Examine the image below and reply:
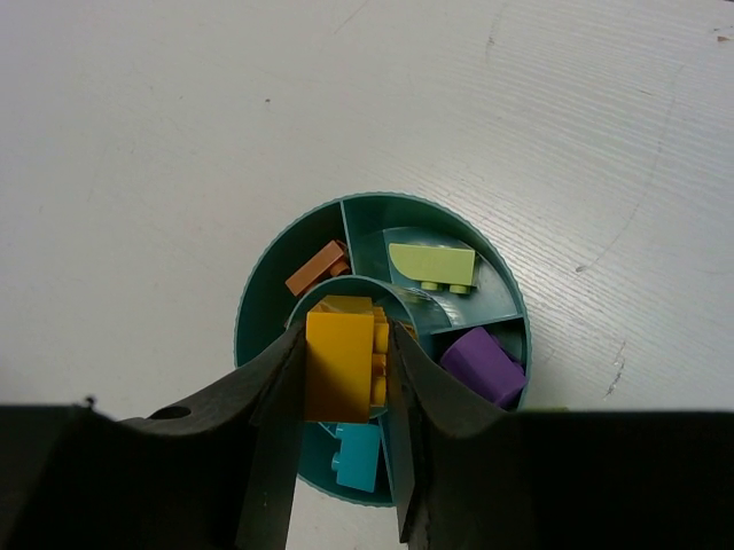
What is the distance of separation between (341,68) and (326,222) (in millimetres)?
168

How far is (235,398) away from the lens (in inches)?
3.27

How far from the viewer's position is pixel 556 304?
277 millimetres

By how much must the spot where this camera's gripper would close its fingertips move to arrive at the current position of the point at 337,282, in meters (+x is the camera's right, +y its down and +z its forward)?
(-0.007, -0.016, 0.047)

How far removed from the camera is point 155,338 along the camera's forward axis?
0.373 m

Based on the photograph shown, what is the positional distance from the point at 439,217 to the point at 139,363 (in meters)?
0.294

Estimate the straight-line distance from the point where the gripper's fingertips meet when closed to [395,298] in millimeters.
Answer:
49

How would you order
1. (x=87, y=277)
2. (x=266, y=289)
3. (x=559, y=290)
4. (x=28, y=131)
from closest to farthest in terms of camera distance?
(x=266, y=289), (x=559, y=290), (x=87, y=277), (x=28, y=131)

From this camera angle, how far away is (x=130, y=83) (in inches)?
16.23

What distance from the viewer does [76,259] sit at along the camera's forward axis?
0.412m

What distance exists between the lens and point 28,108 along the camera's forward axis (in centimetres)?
45.5

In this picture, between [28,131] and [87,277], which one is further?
[28,131]

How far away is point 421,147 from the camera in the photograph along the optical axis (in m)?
0.315

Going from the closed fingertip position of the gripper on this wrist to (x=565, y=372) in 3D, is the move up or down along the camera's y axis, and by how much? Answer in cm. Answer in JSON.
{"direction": "down", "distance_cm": 3.9}

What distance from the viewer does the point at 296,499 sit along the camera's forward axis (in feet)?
1.045

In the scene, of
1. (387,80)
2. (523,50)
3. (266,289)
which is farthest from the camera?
(387,80)

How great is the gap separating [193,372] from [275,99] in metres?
0.229

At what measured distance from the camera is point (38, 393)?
1.349ft

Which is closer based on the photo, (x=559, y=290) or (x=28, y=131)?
(x=559, y=290)

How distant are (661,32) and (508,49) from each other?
0.090 meters

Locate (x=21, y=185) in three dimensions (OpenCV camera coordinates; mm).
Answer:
(-349, -98, 447)

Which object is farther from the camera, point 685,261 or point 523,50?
point 523,50

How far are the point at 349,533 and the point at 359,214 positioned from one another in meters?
0.218

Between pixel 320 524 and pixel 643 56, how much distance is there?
371mm

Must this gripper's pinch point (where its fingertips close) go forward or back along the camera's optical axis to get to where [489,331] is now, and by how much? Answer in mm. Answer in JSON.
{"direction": "forward", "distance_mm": 66}

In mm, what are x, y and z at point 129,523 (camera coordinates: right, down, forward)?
(-23, 23, 43)

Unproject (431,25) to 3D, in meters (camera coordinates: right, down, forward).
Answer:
(0.046, -0.185, 0.322)
